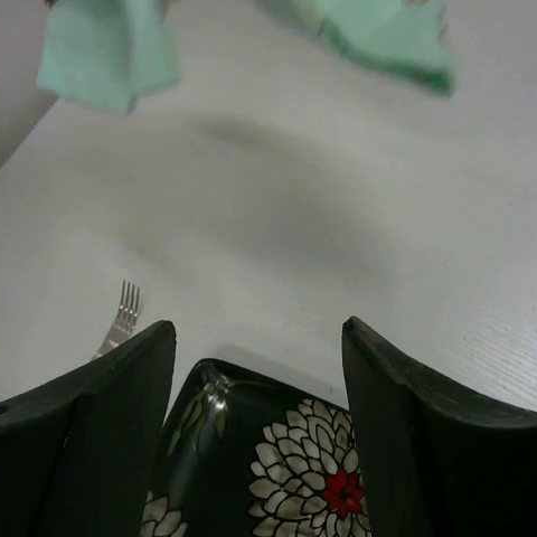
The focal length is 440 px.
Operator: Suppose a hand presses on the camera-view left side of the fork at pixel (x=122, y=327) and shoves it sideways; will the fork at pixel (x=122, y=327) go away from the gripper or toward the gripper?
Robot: Toward the gripper.
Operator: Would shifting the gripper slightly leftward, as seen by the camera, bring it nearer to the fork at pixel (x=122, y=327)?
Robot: Yes.
